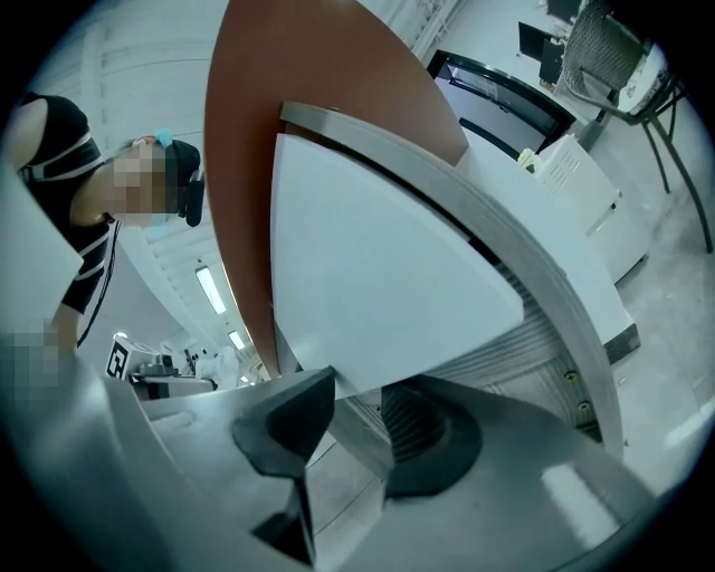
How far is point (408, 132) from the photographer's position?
0.15 m

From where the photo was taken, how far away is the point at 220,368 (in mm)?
138

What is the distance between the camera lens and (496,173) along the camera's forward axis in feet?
0.80

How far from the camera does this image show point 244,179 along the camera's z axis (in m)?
0.08

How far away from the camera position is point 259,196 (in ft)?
0.32

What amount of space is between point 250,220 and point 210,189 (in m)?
0.04

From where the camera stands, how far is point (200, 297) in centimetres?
214.9

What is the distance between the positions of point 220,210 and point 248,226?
2.3cm

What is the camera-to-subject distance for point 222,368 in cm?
13.8

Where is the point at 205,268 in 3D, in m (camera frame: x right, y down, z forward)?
(-2.136, -0.214, 1.909)

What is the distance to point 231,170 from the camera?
7.5 centimetres

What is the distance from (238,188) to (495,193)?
39.7cm

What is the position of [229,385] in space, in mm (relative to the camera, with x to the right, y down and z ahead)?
(-130, 105, 133)

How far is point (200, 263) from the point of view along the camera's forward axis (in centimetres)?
197.9

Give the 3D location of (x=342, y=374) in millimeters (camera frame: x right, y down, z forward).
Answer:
(-9, 60, 103)
